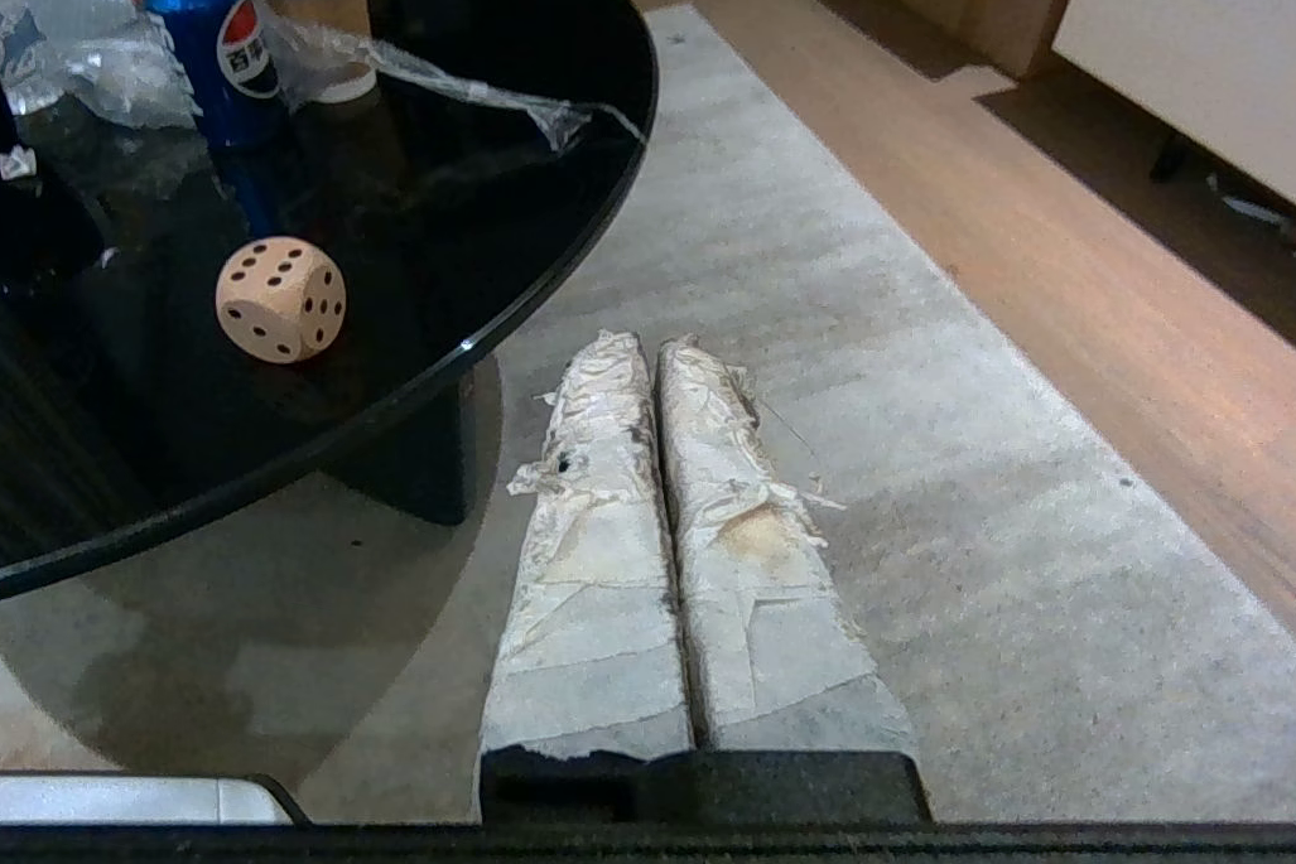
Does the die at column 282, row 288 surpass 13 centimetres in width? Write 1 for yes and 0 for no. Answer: 0
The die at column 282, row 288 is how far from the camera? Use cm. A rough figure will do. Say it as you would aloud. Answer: Forty centimetres.
